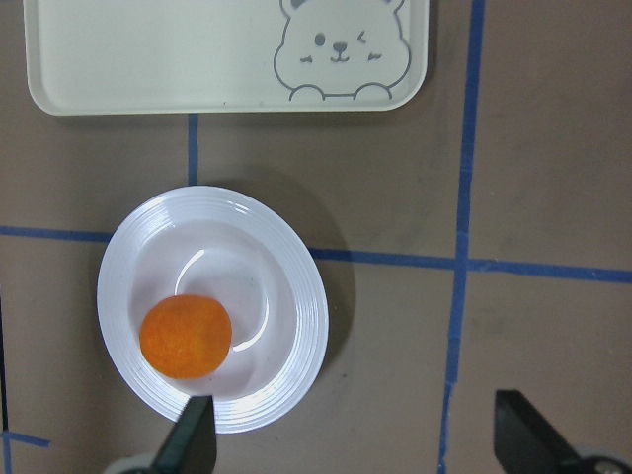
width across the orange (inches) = 3.0
